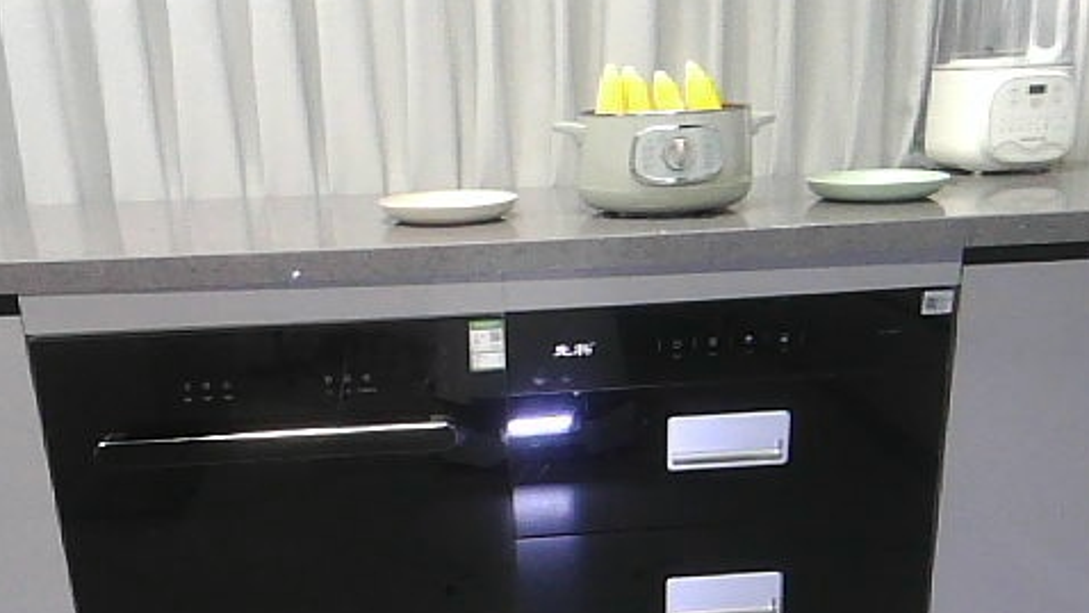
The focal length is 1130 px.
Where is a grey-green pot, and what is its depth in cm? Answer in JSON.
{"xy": [664, 165], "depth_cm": 147.4}
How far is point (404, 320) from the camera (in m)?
1.428
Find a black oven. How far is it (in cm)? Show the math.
Location: (267, 522)
Edges: (65, 543), (938, 478)
Span in the image = √((938 - 65)² + (543 - 478)²) = 875 px
True span ≈ 117.6 cm
Distance from the camera = focal length × true span / span in the image = 1130 × 117.6 / 875 = 151.9 cm
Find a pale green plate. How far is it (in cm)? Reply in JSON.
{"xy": [878, 183], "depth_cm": 157.5}
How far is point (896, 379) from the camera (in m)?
1.511
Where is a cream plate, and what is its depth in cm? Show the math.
Location: (449, 201)
Edges: (381, 208), (513, 208)
Span in the image = 513 - 381 = 132 px
True span ≈ 18.2 cm
Distance from the camera = focal length × true span / span in the image = 1130 × 18.2 / 132 = 155.8 cm
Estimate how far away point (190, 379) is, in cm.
142.7
